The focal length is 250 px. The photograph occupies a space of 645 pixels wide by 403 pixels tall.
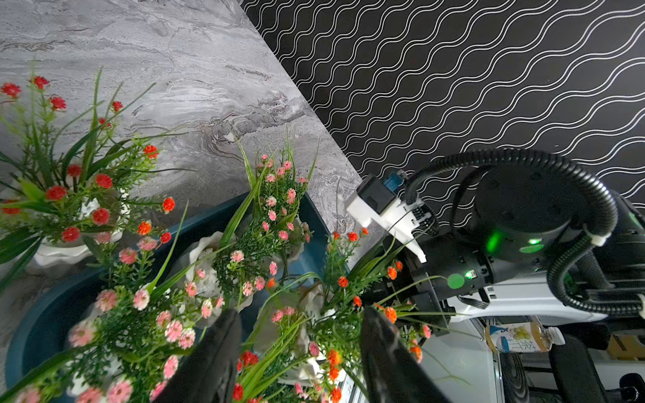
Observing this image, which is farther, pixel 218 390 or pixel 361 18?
pixel 361 18

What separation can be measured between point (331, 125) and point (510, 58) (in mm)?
407

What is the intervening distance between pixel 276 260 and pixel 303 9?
617 millimetres

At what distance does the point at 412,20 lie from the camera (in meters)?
0.523

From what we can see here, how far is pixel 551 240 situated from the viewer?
0.223 m

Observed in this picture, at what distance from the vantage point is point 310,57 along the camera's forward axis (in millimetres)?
656

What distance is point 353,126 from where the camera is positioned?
695 mm

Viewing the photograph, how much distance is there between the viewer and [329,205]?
57.5cm

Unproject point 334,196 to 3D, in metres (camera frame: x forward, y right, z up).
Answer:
(0.602, 0.026, 0.014)

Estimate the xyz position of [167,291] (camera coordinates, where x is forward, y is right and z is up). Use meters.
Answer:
(0.179, -0.113, -0.061)

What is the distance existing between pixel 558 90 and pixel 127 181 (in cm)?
67.0

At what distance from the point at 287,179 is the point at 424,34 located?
465 mm

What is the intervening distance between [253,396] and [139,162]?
0.606ft

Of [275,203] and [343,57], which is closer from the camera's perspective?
[275,203]

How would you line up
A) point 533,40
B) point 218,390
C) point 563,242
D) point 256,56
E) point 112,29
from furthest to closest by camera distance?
point 256,56 > point 533,40 > point 112,29 > point 563,242 > point 218,390

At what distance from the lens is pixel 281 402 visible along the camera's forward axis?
20.8 centimetres

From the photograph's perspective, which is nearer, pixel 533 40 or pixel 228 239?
pixel 228 239

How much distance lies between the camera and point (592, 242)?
209mm

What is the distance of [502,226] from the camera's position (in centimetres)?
22.8

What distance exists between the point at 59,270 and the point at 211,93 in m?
0.336

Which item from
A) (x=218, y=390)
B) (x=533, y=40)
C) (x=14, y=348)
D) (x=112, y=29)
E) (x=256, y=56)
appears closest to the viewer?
(x=218, y=390)

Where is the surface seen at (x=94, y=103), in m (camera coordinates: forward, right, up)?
(0.291, -0.290, 0.117)

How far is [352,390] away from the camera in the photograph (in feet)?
1.458
